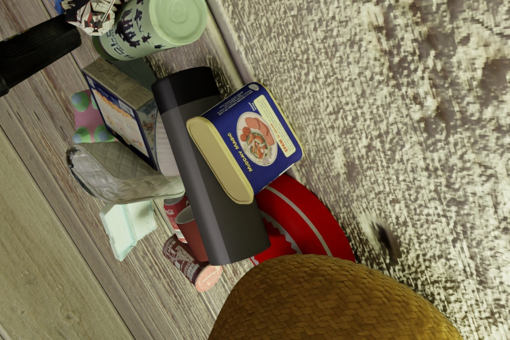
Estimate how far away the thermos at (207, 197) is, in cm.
67.6
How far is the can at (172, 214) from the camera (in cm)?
103.6
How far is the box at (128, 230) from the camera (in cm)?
122.7
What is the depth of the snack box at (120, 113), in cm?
82.6
